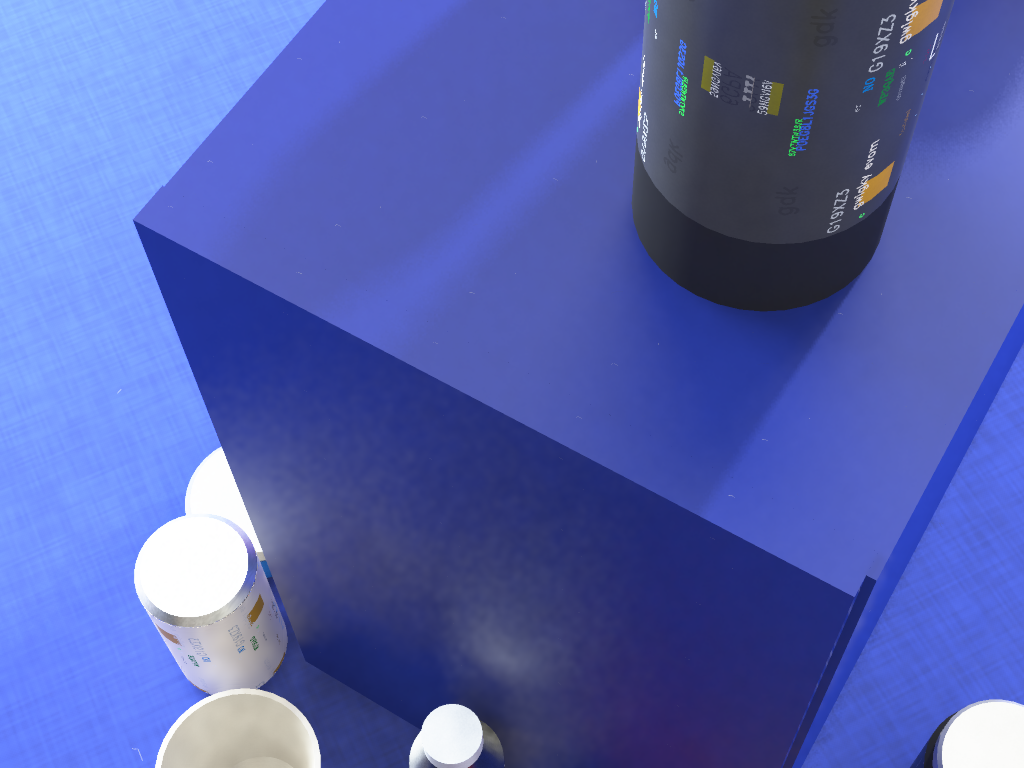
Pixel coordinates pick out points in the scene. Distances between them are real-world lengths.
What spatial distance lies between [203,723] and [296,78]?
421mm

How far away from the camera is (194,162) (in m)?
0.577

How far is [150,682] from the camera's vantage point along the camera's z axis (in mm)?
954

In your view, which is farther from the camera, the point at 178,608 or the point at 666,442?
the point at 178,608

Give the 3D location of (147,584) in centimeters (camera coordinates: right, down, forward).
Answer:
(-19.4, 10.7, 85.3)

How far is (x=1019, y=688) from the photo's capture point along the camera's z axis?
0.940m

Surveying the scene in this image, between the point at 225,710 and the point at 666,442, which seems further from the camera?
the point at 225,710

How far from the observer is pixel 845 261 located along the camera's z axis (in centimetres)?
52.8

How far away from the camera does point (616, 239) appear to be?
557 mm

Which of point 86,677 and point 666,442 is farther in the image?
point 86,677

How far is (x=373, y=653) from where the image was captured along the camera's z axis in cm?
85.7

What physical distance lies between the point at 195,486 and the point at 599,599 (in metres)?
0.434

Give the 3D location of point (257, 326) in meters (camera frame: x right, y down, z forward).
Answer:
(-0.092, -0.021, 0.580)

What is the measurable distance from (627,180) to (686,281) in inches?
1.96

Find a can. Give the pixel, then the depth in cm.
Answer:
[211, 603], 84.7 cm

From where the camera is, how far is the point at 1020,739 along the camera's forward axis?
31.72 inches

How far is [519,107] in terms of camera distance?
1.924 ft

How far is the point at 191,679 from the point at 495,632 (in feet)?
0.963
